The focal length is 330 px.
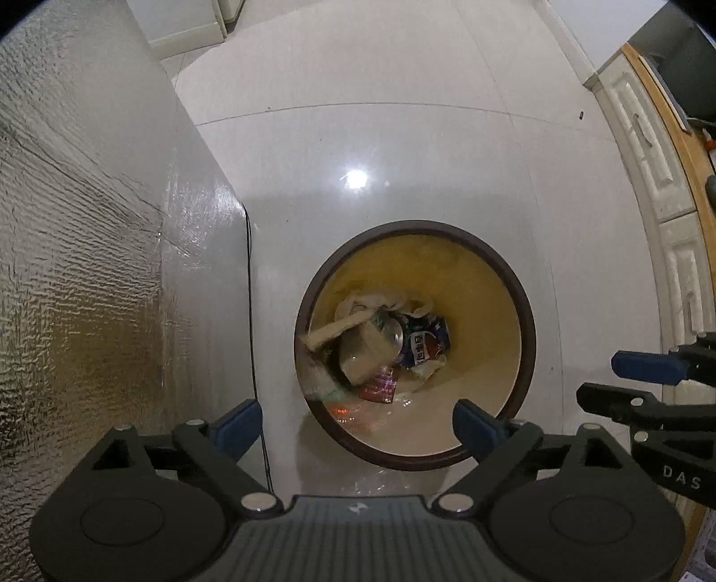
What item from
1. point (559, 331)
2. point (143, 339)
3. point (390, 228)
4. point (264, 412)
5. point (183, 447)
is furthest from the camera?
point (559, 331)

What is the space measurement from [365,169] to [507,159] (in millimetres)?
318

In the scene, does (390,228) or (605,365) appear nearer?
(390,228)

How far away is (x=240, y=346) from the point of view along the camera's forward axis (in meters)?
0.447

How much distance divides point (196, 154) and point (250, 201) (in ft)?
0.951

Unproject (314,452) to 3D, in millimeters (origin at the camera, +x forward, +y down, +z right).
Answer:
(553, 218, -76)

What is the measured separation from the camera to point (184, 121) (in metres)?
0.244

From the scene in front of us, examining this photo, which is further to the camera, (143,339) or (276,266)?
(276,266)

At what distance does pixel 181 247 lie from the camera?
0.236m

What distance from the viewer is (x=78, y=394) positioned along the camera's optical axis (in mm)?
106

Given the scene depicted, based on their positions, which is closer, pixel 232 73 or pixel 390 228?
pixel 390 228

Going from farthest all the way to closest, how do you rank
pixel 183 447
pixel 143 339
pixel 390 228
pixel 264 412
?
pixel 264 412, pixel 390 228, pixel 143 339, pixel 183 447

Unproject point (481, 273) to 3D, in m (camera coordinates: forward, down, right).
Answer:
(0.355, -0.060, 0.138)

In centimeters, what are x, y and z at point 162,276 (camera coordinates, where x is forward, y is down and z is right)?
(19.8, -3.5, -13.4)

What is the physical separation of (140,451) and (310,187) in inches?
22.61

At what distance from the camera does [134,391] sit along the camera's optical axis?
154mm

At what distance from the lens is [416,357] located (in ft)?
1.694

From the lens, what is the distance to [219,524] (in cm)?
5.3

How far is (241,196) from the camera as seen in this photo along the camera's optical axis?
1.837ft

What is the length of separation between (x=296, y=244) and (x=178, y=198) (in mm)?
340

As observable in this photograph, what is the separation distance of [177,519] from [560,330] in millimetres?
711

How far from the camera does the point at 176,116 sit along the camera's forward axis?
219 mm

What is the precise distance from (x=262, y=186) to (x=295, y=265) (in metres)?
0.169
